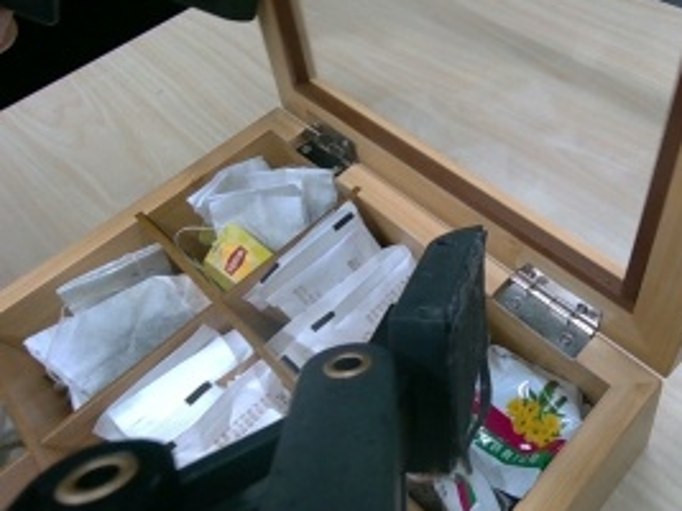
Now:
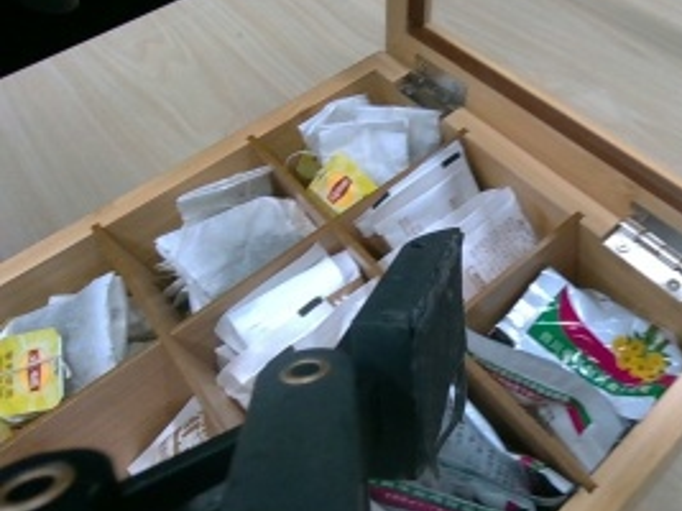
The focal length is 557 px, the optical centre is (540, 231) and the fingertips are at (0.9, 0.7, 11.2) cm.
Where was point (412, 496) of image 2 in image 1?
out of view
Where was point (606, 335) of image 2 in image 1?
[501, 399]
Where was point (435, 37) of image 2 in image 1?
[321, 92]
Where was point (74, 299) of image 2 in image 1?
out of view
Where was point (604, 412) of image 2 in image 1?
[486, 491]
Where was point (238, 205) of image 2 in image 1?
[127, 288]
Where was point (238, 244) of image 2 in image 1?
[123, 332]
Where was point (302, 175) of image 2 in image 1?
[198, 248]
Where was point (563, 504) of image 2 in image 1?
out of view
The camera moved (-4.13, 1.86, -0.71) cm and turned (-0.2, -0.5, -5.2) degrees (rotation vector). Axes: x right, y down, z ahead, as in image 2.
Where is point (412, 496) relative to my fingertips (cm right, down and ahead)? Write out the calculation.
In image 1: out of view, so can't triangulate
Estimated depth ≈ 16.0 cm
Right of the camera = (x - centre x) * depth / focal length = (412 - 540) * 16.0 / 557 = -3.7 cm
Down from the camera = (y - centre y) * depth / focal length = (496 - 231) * 16.0 / 557 = 7.6 cm
From the fingertips = (right, down, depth) - fingertips = (-3.7, 7.6, 16.0) - (0.9, 0.7, 11.2) = (-4.6, 6.9, 4.8) cm
Would closing now pinch that exact spot? no
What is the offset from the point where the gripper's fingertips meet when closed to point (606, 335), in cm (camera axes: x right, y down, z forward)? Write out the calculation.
In image 1: (501, 399)
Lens distortion: small
Without the rotation = (501, 399) rotated by (0.2, 0.5, 5.2) degrees = (491, 393)
Disparity in x = 491 - 606 = -115 px
Pixels from centre = 491 - 540 = -49 px
Depth = (focal length * move right - pixels from centre * move ahead) / disparity = (557 * (-4.13) - (-49) * (-0.71)) / (-115) = (-2300.41 - 34.79) / (-115) = -2335.2 / (-115) = 20.3 cm
Right of the camera = (x - centre x) * depth / focal length = (606 - 540) * 20.3 / 557 = 2.4 cm
Down from the camera = (y - centre y) * depth / focal length = (335 - 231) * 20.3 / 557 = 3.8 cm
From the fingertips = (right, down, depth) - fingertips = (2.4, 3.8, 20.3) - (0.9, 0.7, 11.2) = (1.5, 3.1, 9.1) cm
Would closing now pinch that exact spot? no
